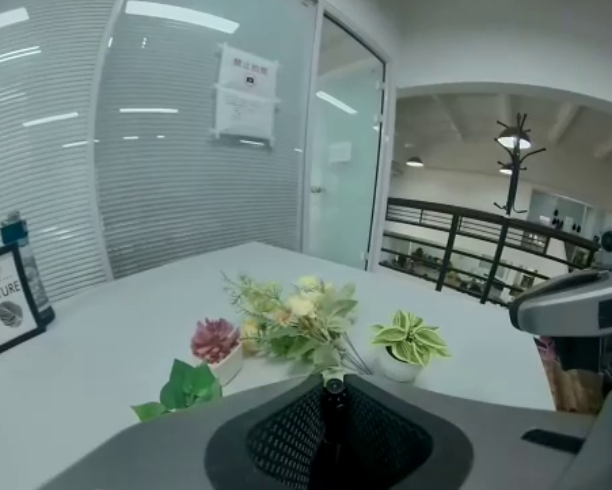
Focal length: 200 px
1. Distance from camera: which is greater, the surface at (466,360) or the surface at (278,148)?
The surface at (278,148)
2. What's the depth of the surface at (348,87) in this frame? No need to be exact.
177 centimeters
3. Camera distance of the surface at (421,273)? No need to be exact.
225 centimeters
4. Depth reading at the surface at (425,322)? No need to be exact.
34 centimeters
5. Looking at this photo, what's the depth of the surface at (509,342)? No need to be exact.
25 centimeters
